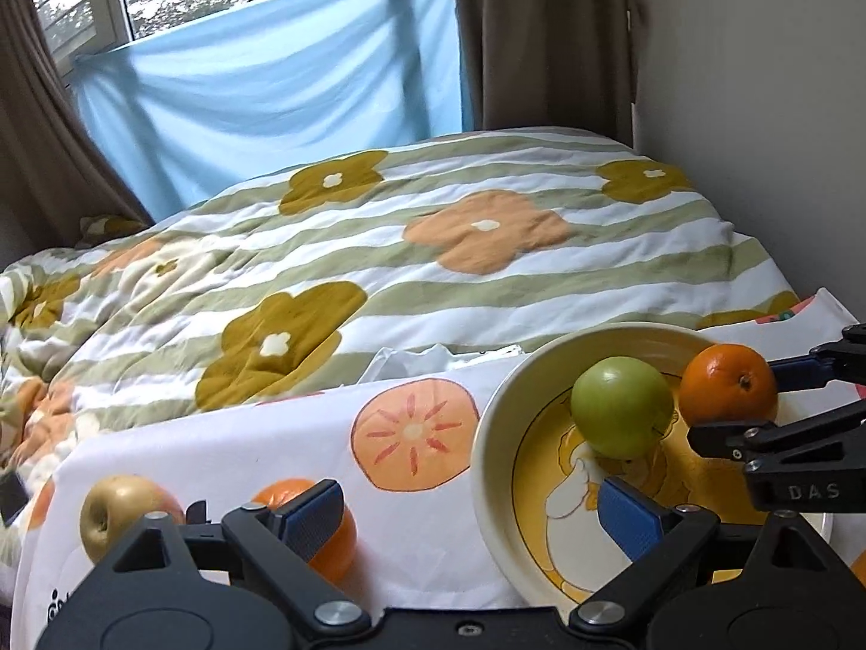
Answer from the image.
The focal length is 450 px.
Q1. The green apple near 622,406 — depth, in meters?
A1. about 0.212 m

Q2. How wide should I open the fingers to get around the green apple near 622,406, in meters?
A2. about 0.053 m

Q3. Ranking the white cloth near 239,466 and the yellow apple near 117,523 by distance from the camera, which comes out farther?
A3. the white cloth

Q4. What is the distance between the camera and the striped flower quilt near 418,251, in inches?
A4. about 28.3 in

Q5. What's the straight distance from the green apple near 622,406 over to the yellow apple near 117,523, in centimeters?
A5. about 27.7 cm

